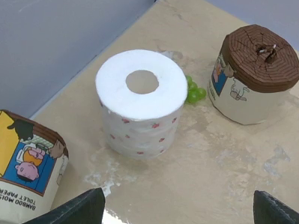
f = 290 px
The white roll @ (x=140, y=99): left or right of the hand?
left
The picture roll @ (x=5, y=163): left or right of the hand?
left
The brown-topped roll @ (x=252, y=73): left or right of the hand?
right
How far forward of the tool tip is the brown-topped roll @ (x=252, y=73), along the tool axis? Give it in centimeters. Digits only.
26.2
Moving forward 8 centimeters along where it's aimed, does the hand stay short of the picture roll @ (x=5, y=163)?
yep
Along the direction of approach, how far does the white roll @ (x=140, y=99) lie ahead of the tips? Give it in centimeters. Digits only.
19.1
